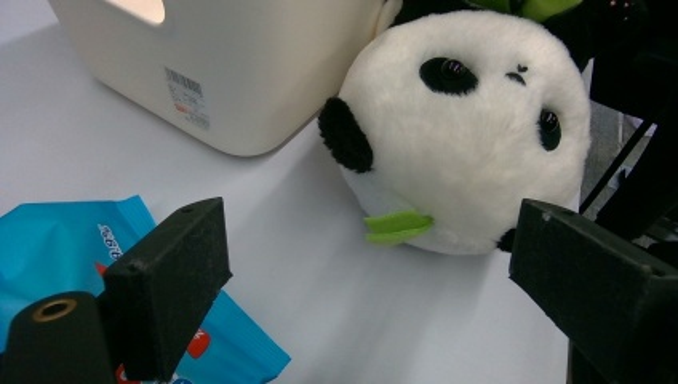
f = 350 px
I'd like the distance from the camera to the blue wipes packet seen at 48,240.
12.0cm
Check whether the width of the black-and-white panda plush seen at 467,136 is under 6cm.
No
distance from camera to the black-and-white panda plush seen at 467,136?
14.4cm
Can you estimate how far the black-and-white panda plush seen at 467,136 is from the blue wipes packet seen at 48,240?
16.2cm
